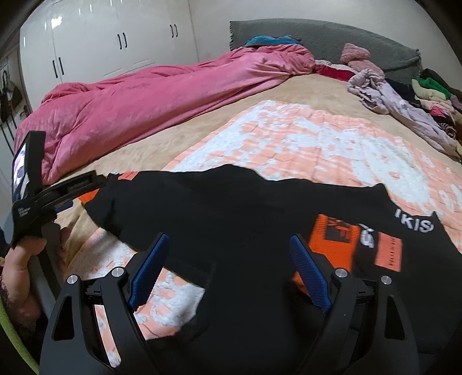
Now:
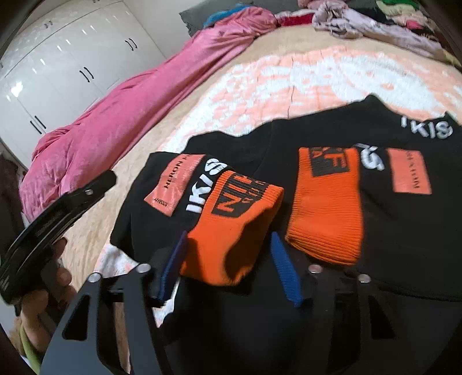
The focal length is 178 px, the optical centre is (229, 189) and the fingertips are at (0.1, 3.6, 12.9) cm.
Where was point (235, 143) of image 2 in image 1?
[264, 186]
